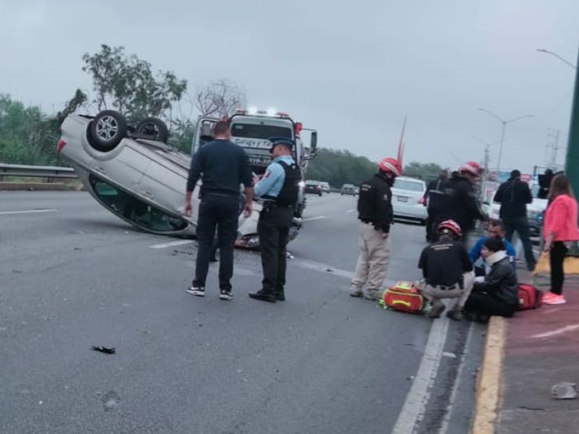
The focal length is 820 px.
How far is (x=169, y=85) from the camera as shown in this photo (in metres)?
47.5

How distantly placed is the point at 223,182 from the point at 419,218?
19772 mm

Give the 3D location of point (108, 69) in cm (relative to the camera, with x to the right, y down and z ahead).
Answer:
(-1008, -824, 4560)

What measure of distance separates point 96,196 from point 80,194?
1291 centimetres

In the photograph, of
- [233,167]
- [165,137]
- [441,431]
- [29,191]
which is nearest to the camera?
[441,431]

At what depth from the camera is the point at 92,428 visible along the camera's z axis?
4.67 metres

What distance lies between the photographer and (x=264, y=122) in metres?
20.1

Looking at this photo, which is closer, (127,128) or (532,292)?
(532,292)

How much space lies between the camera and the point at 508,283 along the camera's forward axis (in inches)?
374

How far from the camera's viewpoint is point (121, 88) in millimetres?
45646

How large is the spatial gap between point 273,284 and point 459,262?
6.83 feet

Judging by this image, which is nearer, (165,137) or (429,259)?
(429,259)

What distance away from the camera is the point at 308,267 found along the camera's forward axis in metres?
13.0

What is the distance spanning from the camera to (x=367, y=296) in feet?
33.9

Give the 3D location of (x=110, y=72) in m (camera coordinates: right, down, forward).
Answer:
(-9.99, -8.06, 45.63)

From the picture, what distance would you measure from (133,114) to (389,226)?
37623 millimetres

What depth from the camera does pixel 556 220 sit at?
10.3m

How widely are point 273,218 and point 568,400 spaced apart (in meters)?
4.25

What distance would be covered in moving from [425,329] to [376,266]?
1599 mm

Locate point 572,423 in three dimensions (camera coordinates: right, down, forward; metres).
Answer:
(1.82, 1.33, 5.32)

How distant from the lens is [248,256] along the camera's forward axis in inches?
521

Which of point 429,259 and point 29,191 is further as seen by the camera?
point 29,191

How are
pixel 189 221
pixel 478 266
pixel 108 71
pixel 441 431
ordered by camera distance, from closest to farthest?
pixel 441 431 → pixel 478 266 → pixel 189 221 → pixel 108 71
